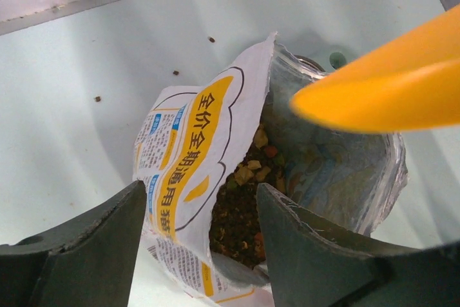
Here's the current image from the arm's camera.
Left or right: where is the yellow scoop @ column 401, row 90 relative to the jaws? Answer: right
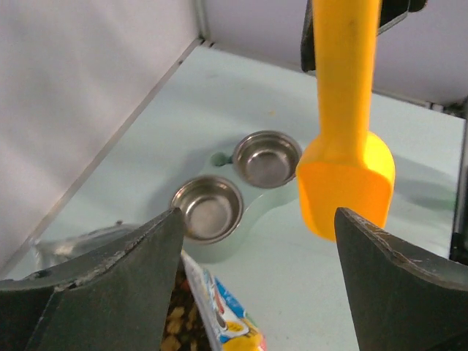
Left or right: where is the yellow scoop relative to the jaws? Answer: right
